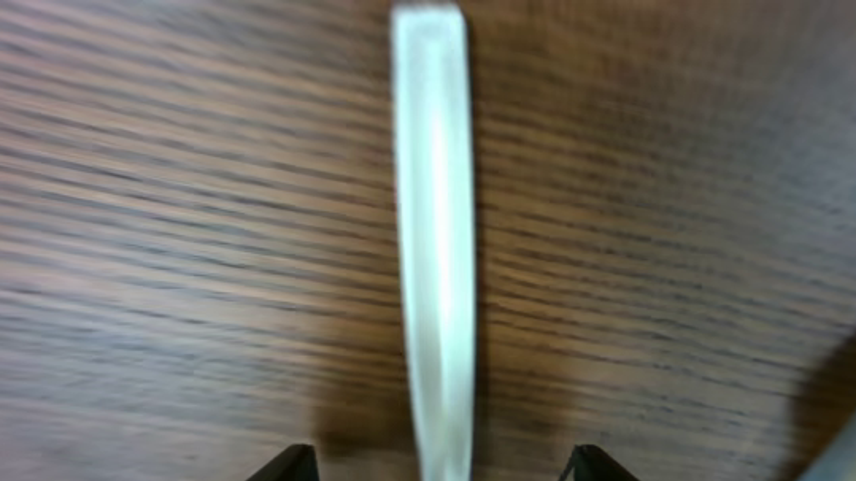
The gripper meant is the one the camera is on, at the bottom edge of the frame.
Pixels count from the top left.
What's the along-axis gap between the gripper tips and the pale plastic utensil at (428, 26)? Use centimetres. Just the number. 0.6
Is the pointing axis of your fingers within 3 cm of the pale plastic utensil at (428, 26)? No
